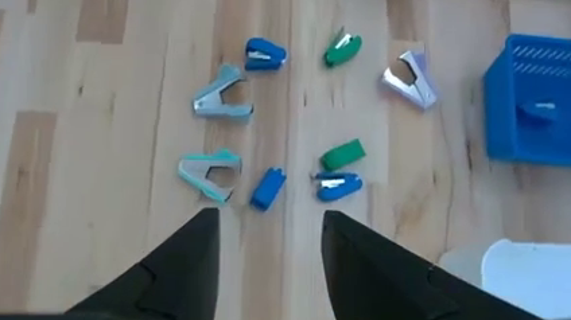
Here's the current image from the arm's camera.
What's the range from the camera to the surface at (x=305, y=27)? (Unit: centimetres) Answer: roughly 44.5 centimetres
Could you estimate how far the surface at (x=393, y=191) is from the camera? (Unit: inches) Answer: roughly 16.8 inches
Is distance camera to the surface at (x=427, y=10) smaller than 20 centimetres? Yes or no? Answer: no
